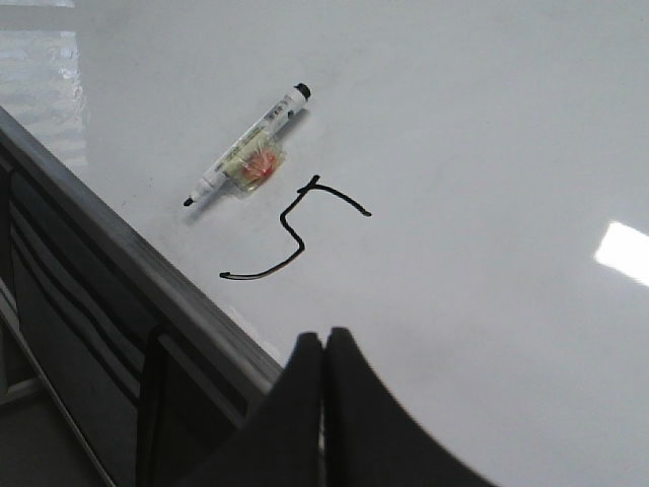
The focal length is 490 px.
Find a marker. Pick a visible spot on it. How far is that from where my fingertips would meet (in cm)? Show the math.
Where the fingertips would meet: at (331, 367), depth ≈ 11.7 cm
Marker: at (248, 162), depth ≈ 39.0 cm
Ahead = object depth − fingertip depth = 39.0 − 11.7 = 27.3 cm
Right of the fingertips ≈ -6.3 cm
Down from the fingertips ≈ -8.7 cm
Straight-line distance = √(ahead² + right² + down²) = √(27.3² + (-6.3)² + (-8.7)²) = 29.3 cm
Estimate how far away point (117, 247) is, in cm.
41.3
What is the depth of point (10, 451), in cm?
111.3
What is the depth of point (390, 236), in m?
0.326
